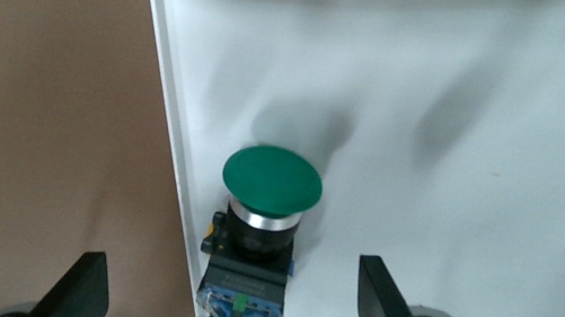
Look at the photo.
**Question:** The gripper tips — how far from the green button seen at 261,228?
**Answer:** 2.2cm

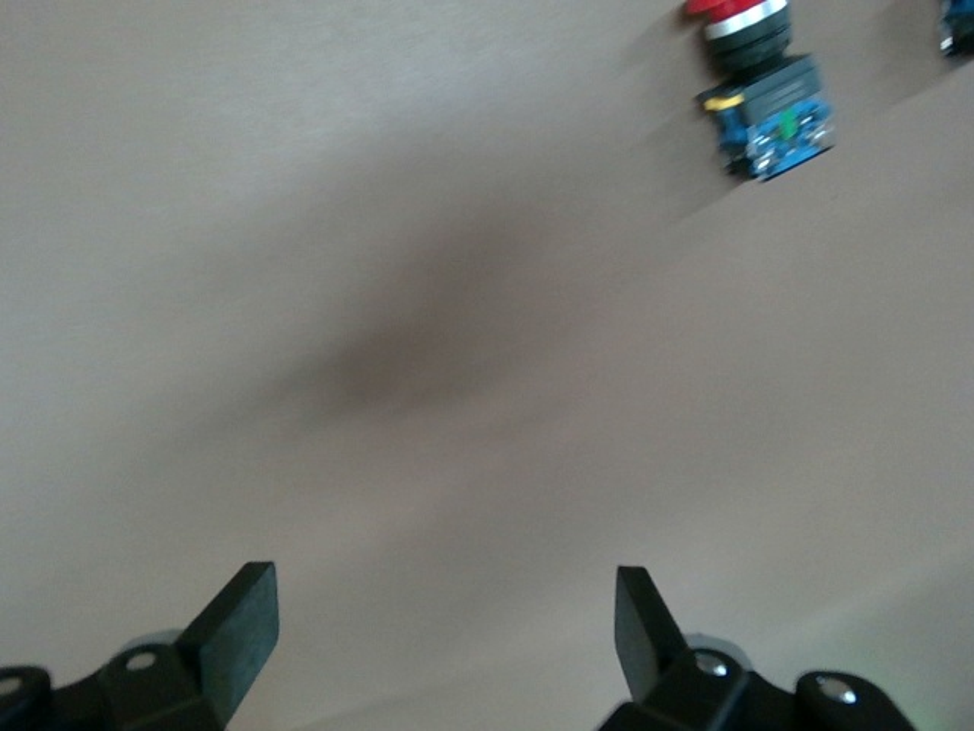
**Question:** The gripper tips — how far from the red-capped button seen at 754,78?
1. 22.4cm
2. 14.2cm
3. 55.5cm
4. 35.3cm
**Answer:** 1.

